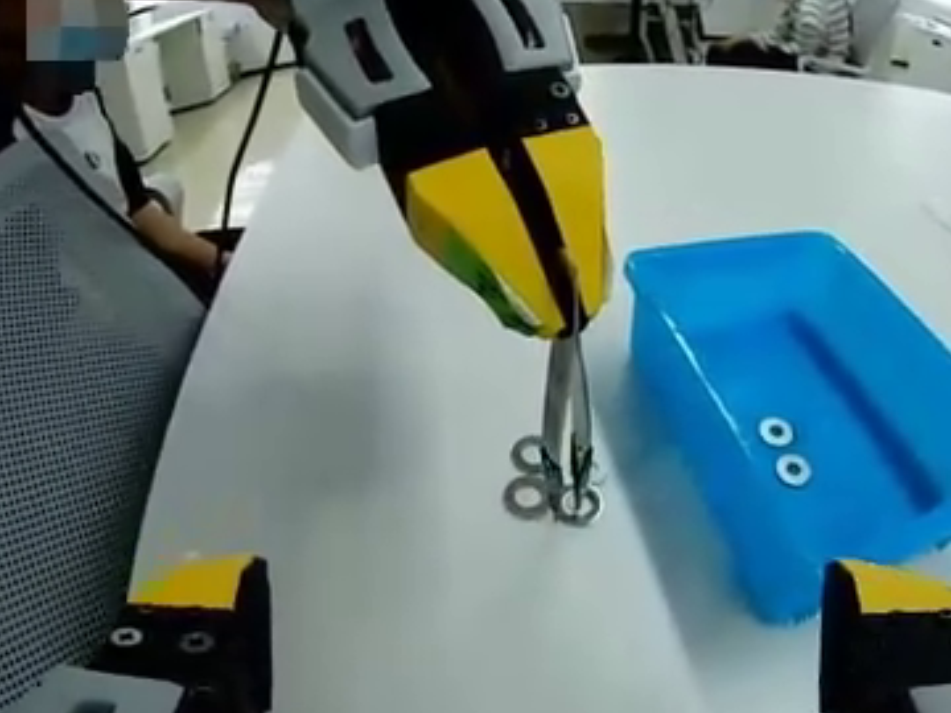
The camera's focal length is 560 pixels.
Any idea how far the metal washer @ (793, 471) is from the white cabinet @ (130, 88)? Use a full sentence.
The direct distance between the metal washer @ (793, 471) and the white cabinet @ (130, 88) works out to 136.0 inches.
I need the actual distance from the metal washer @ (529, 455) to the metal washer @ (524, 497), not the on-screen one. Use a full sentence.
The real-world distance between the metal washer @ (529, 455) and the metal washer @ (524, 497) is approximately 0.8 inches.
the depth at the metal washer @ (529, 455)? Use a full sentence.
The camera sees the metal washer @ (529, 455) at a depth of 8.9 inches.
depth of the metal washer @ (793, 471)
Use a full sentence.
From where the picture was taken, the metal washer @ (793, 471) is about 8.4 inches away.
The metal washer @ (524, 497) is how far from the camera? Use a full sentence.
The metal washer @ (524, 497) lies at roughly 8.2 inches from the camera.
